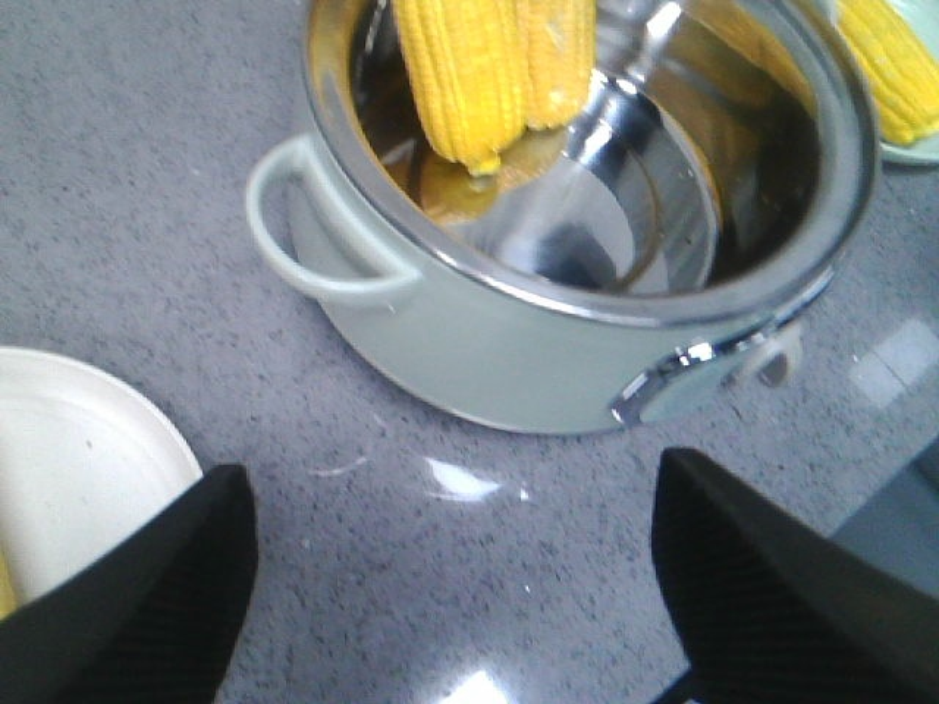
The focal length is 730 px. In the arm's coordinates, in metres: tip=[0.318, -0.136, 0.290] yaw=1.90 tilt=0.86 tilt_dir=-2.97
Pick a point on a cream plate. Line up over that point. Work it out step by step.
Cream plate: at (93, 461)
Where the gripper would land: (352, 615)
Offset right in the picture ≈ -0.114 m
Offset up in the picture ≈ 0.059 m
Picture right, in the arm's axes = (cos(yaw), sin(yaw)) = (cos(1.90), sin(1.90)) = (-0.323, 0.946)
Picture up, in the arm's axes = (-sin(yaw), cos(yaw)) = (-0.946, -0.323)
Move = offset right × picture right + offset up × picture up = -0.114 × (-0.323, 0.946) + 0.059 × (-0.946, -0.323) = (-0.019, -0.127) m
New position = tip + move = (0.318, -0.136) + (-0.019, -0.127) = (0.299, -0.263) m
Distance to move = √((-0.019)² + (-0.127)²) = 0.128 m
Lined up to begin with (within 0.02 m)? 0.128 ≥ 0.02, so no
